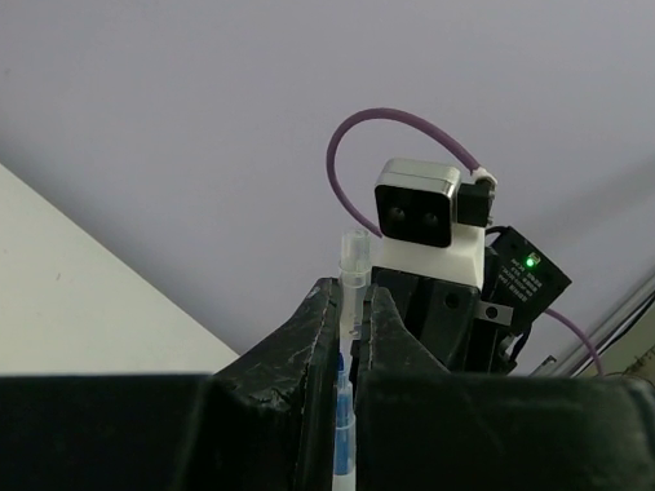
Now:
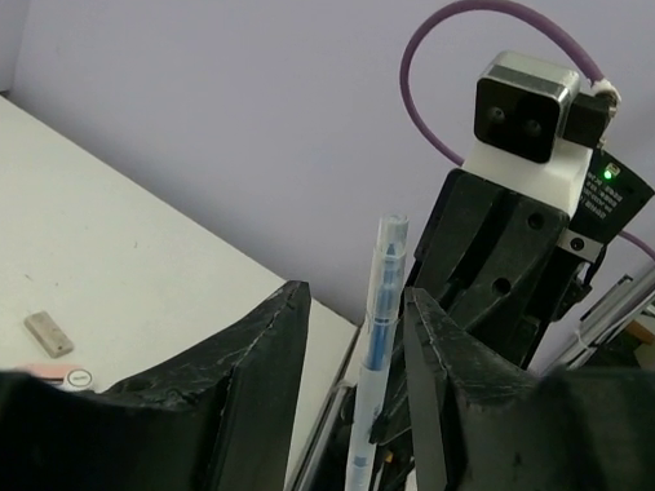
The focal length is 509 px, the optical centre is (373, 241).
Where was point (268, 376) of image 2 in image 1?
on the gripper
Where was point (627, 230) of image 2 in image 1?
[551, 309]
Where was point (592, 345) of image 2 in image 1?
hidden
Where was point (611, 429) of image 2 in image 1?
on the gripper
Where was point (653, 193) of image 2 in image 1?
moved
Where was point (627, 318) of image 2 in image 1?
hidden
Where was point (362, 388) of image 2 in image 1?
moved
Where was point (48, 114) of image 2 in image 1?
out of view
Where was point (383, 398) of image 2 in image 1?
moved
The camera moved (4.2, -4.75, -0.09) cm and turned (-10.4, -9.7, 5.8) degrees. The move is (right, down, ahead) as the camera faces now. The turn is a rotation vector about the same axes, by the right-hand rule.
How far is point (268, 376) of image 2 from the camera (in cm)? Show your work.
In image 1: it moves with the camera, so can't triangulate
Depth by eye ≈ 10.3 cm
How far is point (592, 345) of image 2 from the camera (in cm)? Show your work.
In image 1: hidden, so can't triangulate
Depth by eye ≈ 78.4 cm
